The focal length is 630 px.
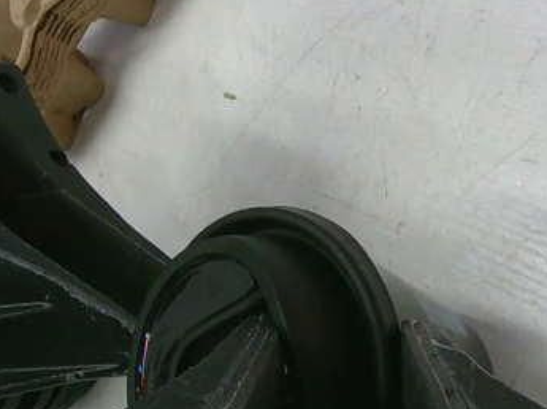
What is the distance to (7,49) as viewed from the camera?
1.553ft

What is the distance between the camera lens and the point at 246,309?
0.15m

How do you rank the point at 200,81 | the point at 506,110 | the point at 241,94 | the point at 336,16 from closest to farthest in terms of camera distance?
the point at 506,110
the point at 336,16
the point at 241,94
the point at 200,81

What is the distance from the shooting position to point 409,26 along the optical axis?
0.28 m

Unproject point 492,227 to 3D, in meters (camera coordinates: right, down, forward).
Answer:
(0.083, 0.009, 0.228)

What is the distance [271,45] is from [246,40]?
2.3 centimetres

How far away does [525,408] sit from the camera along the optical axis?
8.5 cm

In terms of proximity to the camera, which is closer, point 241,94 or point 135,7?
point 241,94

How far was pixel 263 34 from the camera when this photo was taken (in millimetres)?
356

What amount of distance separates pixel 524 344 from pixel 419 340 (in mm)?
102

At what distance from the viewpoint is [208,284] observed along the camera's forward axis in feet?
0.53

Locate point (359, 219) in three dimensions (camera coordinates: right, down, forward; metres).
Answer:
(0.038, 0.007, 0.274)

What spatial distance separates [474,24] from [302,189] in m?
0.11

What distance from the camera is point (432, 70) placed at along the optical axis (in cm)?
26.8

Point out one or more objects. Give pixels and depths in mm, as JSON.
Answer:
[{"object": "cardboard carrier", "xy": [81, 0], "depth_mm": 400}]

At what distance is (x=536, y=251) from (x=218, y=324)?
123 millimetres

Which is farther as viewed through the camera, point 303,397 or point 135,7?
point 135,7

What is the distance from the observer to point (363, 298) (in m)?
0.14
